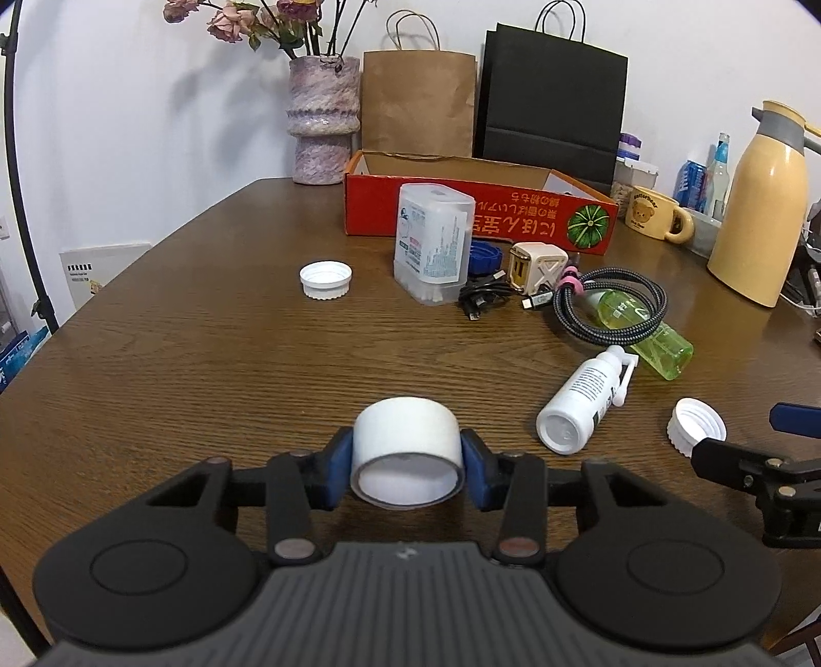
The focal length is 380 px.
Prompt: Would the white tape roll have a bigger row number than the charger in an image array where row 0 is the top?
Response: yes

Prompt: If you read the photo like a line of Hebrew text, does the charger come after or before the middle?
Response: before

Prompt: To move the view from the green bottle at column 666, row 351 over to the white tape roll, should the camera pan left or right?
Response: left

Prompt: Suppose the image is a map with north at the bottom. Is the charger north of the white tape roll?
Response: no

Prompt: In a 1x2 grid whose cells are indexed by increasing x, which cell contains the green bottle at column 666, row 351, column 0 or column 1?
Response: column 1

Prompt: If a vertical crop line were drawn between the charger and the white tape roll, which side, left or right, should you keep to retain the charger?
Response: right

